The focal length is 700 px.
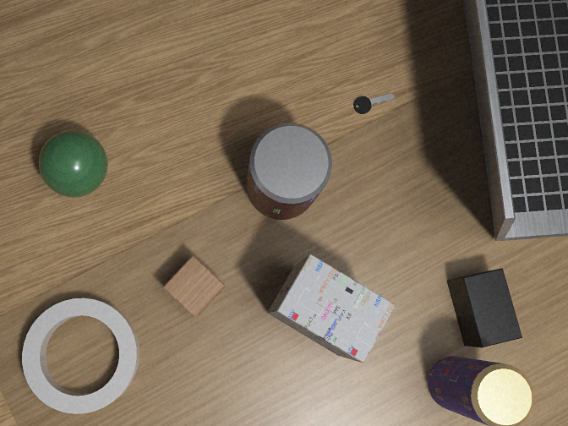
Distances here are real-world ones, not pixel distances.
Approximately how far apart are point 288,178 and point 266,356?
7.64 inches

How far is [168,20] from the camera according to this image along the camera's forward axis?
2.473ft

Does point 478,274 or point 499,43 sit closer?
point 478,274

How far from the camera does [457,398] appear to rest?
0.623 m

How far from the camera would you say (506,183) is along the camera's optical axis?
0.551 m

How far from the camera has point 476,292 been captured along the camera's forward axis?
2.238 ft

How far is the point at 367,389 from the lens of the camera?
2.328ft

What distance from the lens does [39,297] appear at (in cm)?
69.5

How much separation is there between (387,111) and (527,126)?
5.78 inches

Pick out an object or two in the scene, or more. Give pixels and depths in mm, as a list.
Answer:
- block [193,286]: 668 mm
- key [368,102]: 755 mm
- laptop [553,114]: 757 mm
- ball [73,163]: 656 mm

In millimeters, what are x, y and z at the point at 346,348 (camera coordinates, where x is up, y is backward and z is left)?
(-112, -582, -51)

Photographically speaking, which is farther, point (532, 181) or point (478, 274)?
point (532, 181)

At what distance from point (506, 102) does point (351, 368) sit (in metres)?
0.324

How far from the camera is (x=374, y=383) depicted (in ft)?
2.333

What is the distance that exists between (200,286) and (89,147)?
171 mm

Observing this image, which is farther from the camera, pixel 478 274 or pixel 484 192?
pixel 484 192

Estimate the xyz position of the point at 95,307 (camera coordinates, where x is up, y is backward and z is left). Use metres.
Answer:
(-0.092, -0.675, 0.183)

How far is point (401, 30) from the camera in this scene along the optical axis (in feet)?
2.541
